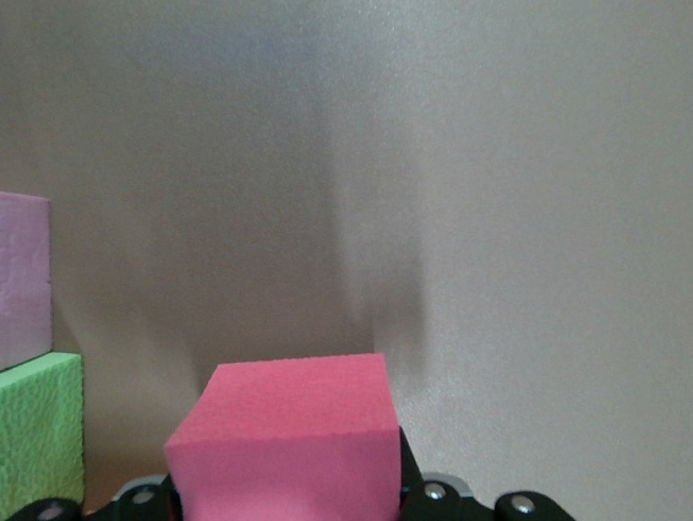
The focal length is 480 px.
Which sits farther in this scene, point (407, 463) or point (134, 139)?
point (134, 139)

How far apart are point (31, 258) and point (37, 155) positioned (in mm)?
41

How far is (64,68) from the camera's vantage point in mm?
176

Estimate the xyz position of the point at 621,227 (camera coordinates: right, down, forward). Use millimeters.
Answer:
(106, -13, 185)

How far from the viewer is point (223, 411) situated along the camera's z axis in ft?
0.414

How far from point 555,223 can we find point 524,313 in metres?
0.036

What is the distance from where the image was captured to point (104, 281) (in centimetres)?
18.0

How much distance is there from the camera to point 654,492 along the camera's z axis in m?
0.191

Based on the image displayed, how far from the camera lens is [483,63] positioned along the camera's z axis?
7.09 inches

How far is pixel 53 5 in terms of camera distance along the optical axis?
0.175 metres

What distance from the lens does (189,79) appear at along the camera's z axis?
177 millimetres

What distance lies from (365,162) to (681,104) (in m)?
0.122

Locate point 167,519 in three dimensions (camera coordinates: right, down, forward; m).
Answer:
(-0.039, 0.056, 0.100)

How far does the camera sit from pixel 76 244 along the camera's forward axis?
17.9 centimetres

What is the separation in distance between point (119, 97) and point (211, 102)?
35 mm

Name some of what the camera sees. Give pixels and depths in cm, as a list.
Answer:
- green cube (6, 446): 14.1 cm
- red block (288, 467): 11.0 cm

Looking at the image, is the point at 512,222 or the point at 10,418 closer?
the point at 10,418

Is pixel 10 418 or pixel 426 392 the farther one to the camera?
pixel 426 392
